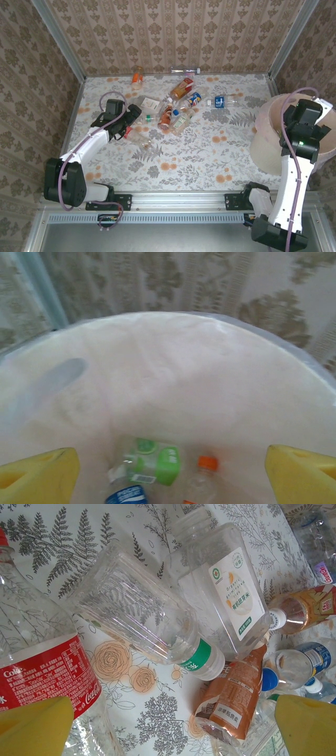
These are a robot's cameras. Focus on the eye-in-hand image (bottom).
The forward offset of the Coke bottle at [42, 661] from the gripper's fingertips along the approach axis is 0.024 meters.
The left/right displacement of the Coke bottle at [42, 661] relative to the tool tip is 0.073 meters to the left.
